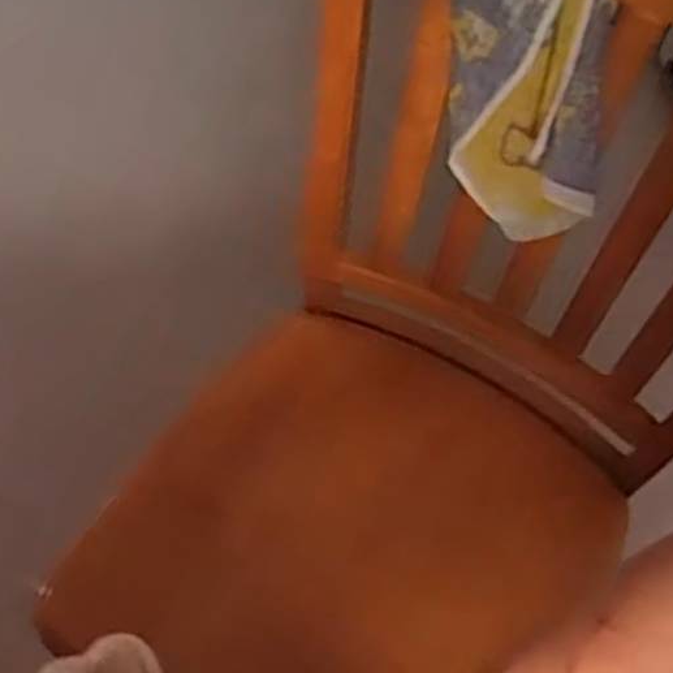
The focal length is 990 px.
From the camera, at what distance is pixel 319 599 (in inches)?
35.27

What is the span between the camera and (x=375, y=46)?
0.68 metres

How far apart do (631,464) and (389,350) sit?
24.0 centimetres

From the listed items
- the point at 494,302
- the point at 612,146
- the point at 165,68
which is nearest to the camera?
the point at 612,146

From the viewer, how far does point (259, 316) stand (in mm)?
1752

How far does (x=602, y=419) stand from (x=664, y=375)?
90 mm

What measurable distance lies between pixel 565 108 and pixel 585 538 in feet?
1.47

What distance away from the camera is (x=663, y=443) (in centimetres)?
82.0

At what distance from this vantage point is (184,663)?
2.782ft

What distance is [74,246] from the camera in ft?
5.62

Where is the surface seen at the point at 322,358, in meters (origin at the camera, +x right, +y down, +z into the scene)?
(-0.014, 0.022, 0.933)

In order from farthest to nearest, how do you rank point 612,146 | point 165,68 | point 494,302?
point 165,68, point 494,302, point 612,146

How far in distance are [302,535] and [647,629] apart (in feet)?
1.80

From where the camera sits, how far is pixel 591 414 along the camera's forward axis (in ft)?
2.83

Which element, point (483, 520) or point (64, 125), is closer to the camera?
point (483, 520)

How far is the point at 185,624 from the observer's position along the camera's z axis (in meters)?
0.86

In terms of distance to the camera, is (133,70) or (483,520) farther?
(133,70)

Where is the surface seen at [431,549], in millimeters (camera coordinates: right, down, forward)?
(89, 201, 921)

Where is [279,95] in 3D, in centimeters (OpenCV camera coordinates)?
(-9.2, -38.0, 161.9)

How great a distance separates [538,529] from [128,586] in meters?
0.38

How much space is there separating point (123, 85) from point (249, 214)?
0.943ft

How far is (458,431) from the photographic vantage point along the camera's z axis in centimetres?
93.9

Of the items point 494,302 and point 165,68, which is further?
point 165,68
